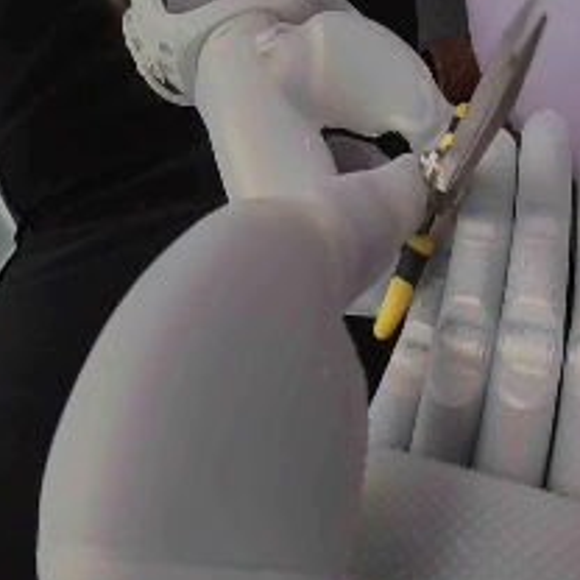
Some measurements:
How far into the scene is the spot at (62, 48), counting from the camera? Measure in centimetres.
approximately 105.8 centimetres

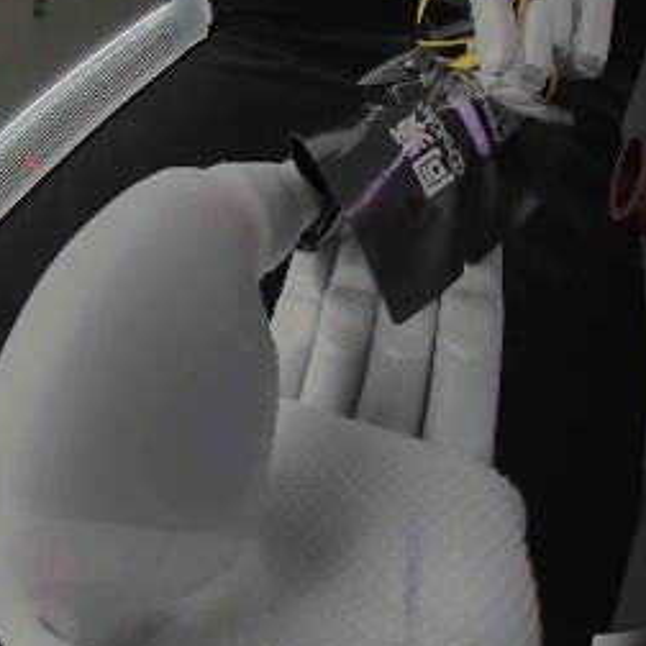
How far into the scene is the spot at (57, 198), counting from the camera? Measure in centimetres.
approximately 91.2 centimetres

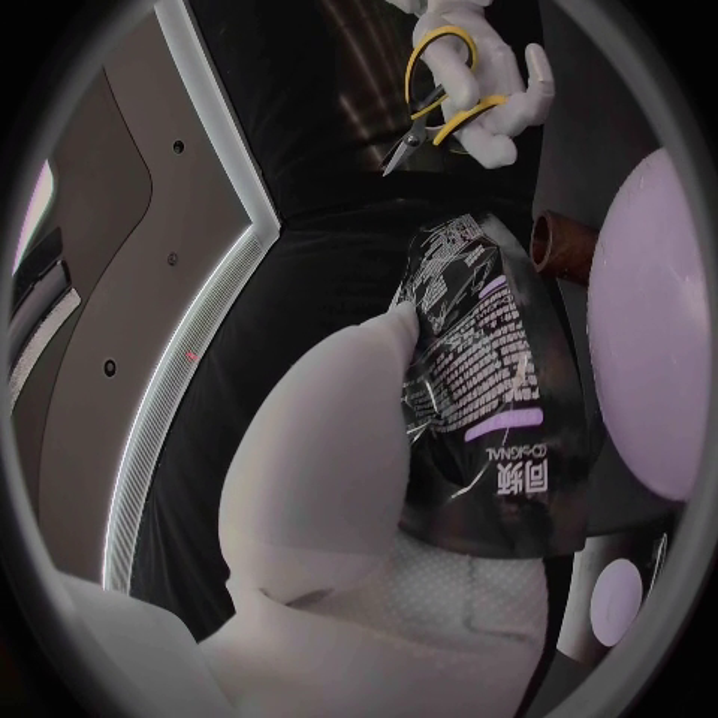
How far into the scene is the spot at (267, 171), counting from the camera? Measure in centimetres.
approximately 110.4 centimetres

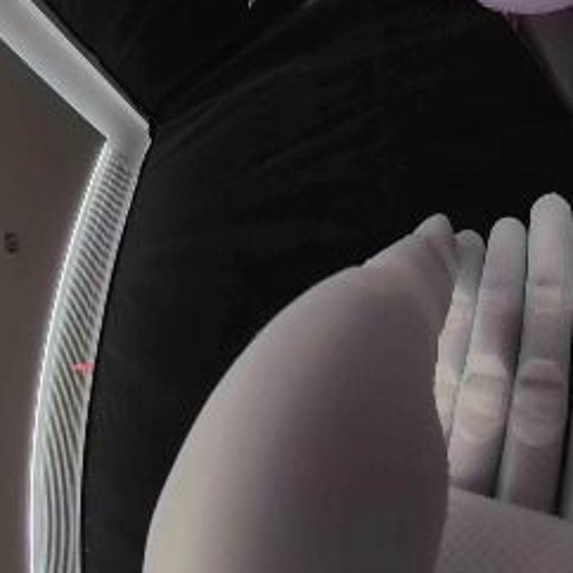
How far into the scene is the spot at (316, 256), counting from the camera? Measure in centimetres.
approximately 77.3 centimetres

